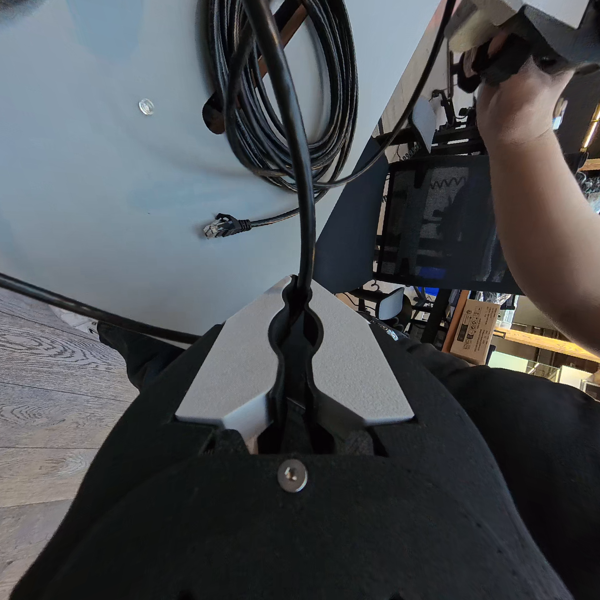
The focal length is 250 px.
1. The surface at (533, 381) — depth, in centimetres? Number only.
26.3
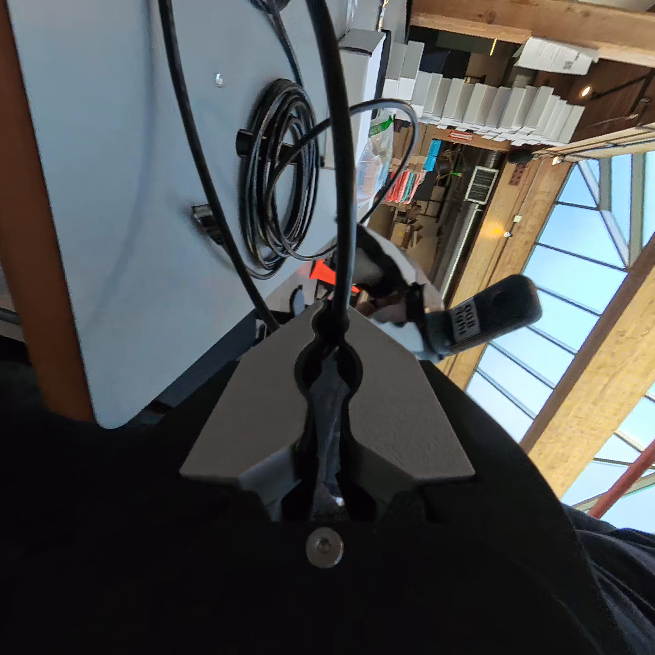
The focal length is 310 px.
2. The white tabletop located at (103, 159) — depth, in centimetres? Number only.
13.9
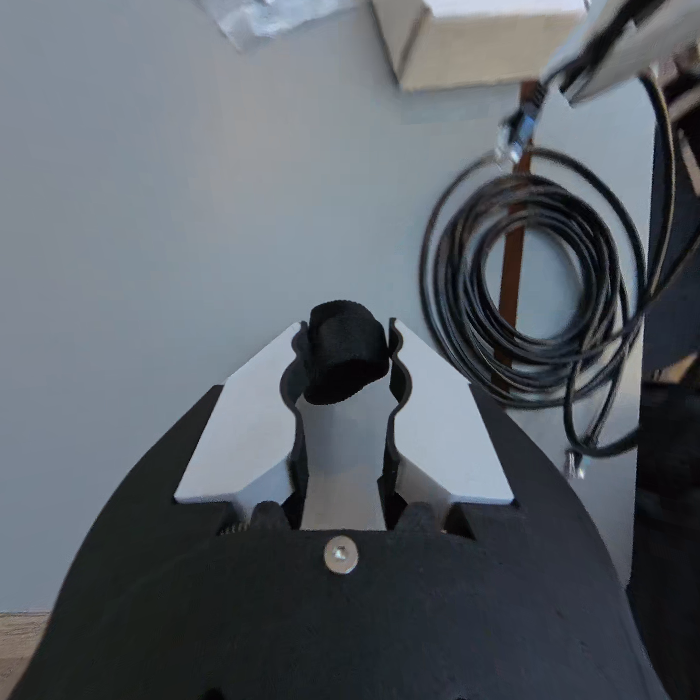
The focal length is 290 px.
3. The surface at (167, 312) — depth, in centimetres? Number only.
19.6
